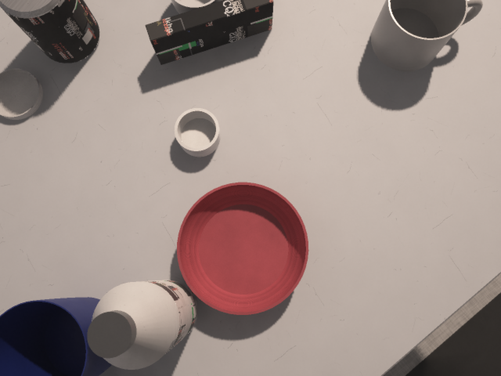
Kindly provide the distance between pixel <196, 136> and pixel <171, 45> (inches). 4.2 in
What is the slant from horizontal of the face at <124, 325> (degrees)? 1°
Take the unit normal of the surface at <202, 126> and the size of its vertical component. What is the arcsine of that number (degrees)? 90°
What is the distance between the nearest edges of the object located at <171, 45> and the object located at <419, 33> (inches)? 4.8 in
